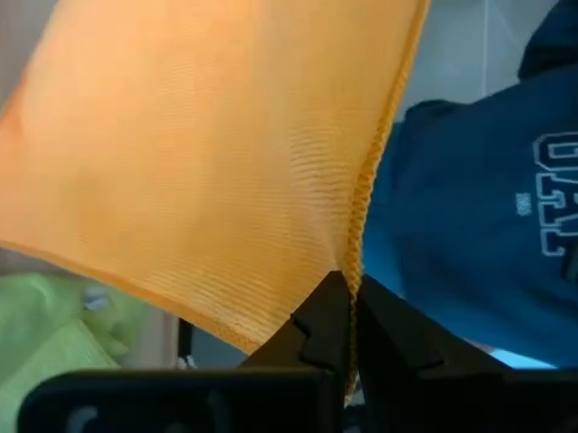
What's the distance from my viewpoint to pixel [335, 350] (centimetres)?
about 6.3 centimetres
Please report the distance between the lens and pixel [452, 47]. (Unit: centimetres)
about 256.7 centimetres
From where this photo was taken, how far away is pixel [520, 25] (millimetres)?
about 2524 millimetres
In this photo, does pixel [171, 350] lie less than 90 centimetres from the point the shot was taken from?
yes
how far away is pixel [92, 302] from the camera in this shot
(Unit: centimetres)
about 40.7 centimetres
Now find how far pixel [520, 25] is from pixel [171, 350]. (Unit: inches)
about 119.4 inches
